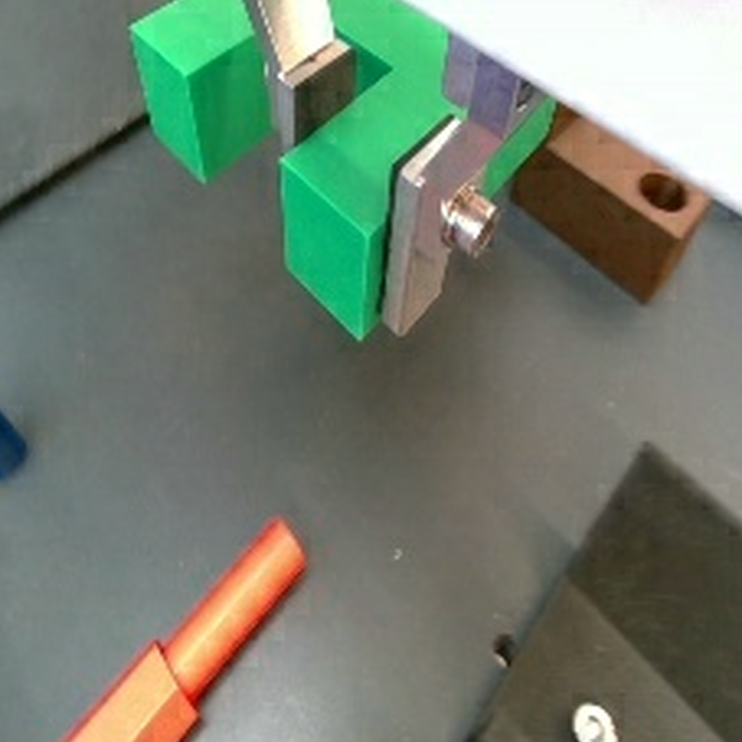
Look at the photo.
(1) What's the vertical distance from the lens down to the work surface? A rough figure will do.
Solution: 7 in.
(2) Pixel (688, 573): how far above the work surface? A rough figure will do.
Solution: 1 in.
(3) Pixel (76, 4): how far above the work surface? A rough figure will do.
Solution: 2 in.
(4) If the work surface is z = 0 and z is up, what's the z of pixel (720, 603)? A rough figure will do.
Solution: 1 in.
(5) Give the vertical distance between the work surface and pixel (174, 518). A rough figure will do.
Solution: 0 in.
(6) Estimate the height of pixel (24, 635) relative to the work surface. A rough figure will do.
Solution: 0 in.
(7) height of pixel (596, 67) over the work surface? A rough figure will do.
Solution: 5 in.
